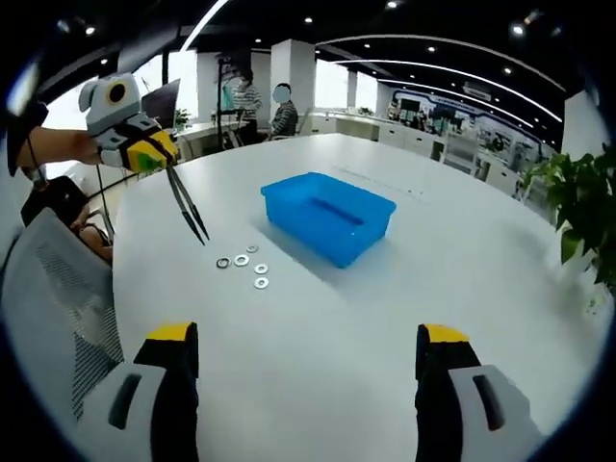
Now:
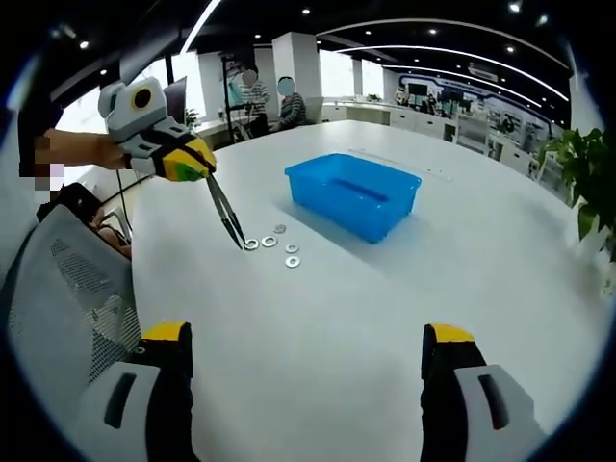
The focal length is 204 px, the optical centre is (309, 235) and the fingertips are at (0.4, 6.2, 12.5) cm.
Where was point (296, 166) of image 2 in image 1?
[273, 185]
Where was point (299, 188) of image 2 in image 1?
[274, 208]
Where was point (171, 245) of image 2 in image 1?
[150, 254]
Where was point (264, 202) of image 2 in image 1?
[240, 219]
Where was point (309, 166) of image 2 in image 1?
[286, 185]
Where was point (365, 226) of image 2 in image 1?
[335, 251]
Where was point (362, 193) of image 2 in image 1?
[337, 216]
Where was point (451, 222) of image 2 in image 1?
[426, 247]
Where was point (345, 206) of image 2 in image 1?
[316, 230]
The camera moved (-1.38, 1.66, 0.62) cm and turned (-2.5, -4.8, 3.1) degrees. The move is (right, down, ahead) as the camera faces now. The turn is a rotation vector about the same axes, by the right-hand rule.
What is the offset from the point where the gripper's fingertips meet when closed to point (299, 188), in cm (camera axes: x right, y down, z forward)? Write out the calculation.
Same point in image 1: (274, 208)
Lens distortion: small
With the camera's turn undone = (274, 208) rotated by (2.5, 4.8, -3.1) degrees = (290, 201)
Disparity in y = 201 − 188 = 13 px
Pixels from centre = 201 − 235 = -34 px
Depth = (focal length × move down − pixels from centre × move ahead) / disparity = (204 × 1.66 − (-34) × 0.62) / 13 = (338.64 − (-21.08)) / 13 = 359.72 / 13 = 27.7 cm
Right of the camera = (x − centre x) × depth / focal length = (299 − 309) × 27.7 / 204 = -1.4 cm
Down from the camera = (y − centre y) × depth / focal length = (188 − 235) × 27.7 / 204 = -6.4 cm
Offset = (right, down, depth) − fingertips = (-1.4, -6.4, 27.7) − (0.4, 6.2, 12.5) = (-1.8, -12.6, 15.2) cm
Is that point where the fingertips would close? no
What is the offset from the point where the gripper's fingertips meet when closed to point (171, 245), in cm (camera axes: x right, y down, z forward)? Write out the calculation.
Same point in image 1: (150, 254)
Lens distortion: too large to triangulate
Estimated depth ≈ 24.9 cm
Right of the camera ≈ -20.1 cm
Down from the camera ≈ 1.6 cm
Offset = (right, down, depth) − fingertips = (-20.1, 1.6, 24.9) − (0.4, 6.2, 12.5) = (-20.5, -4.6, 12.4) cm
Is that point where the fingertips would close? no
